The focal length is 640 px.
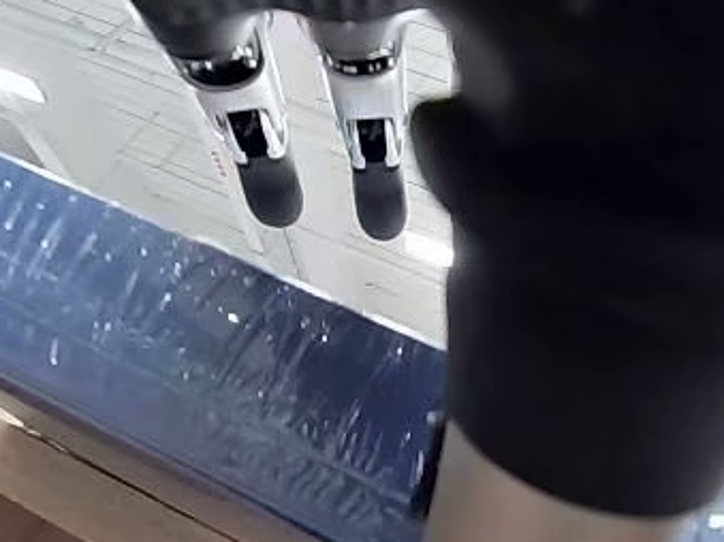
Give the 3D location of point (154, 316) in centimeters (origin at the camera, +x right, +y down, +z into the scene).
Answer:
(-4.3, 1.0, 14.3)

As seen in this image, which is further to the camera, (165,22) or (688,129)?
(165,22)

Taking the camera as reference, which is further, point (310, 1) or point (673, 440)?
point (310, 1)

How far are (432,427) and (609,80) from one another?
0.072m

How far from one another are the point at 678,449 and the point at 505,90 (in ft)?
0.120

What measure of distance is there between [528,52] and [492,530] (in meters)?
0.048

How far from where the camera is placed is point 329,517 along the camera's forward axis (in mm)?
111

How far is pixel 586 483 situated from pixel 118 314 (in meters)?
0.113

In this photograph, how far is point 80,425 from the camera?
139 mm

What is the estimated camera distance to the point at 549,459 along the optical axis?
0.196 ft

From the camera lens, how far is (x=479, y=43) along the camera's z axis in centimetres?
6.0

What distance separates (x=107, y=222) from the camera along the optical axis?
0.149m

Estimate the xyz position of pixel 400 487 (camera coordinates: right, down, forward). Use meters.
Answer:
(0.007, 0.037, 0.108)

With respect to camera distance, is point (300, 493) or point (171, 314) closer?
point (300, 493)

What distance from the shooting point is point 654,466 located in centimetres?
5.7

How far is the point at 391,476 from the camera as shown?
0.109 metres

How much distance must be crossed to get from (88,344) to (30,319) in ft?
0.051

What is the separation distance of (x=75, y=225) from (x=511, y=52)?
121 millimetres

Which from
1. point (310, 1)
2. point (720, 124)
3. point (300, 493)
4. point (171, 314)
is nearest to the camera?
point (720, 124)

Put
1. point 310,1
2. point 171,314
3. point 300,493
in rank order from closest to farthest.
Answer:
1. point 310,1
2. point 300,493
3. point 171,314

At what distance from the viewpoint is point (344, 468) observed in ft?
0.374

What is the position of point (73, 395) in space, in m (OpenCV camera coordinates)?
(-0.055, 0.025, 0.134)

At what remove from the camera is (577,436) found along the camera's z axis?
0.188 ft
